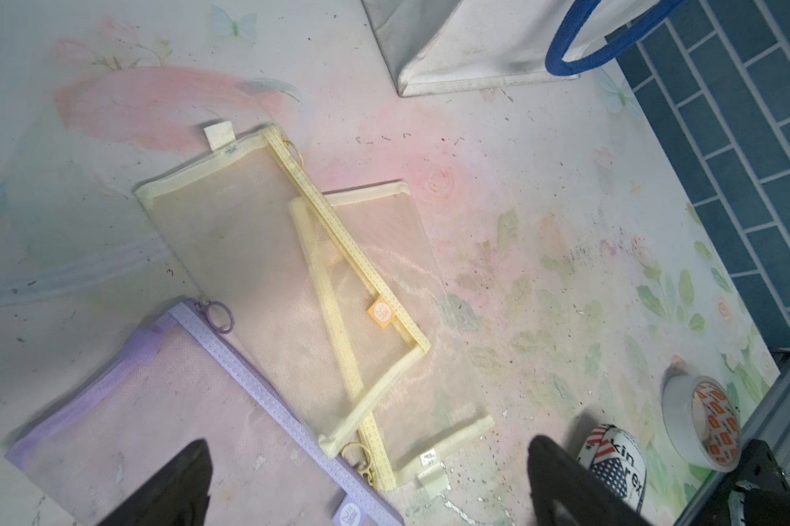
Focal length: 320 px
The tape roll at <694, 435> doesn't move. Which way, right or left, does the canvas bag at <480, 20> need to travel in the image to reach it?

right

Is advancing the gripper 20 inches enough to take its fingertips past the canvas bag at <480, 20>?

Yes.

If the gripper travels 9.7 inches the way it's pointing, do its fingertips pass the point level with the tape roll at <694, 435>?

Yes.

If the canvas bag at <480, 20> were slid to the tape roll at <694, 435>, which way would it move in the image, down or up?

down

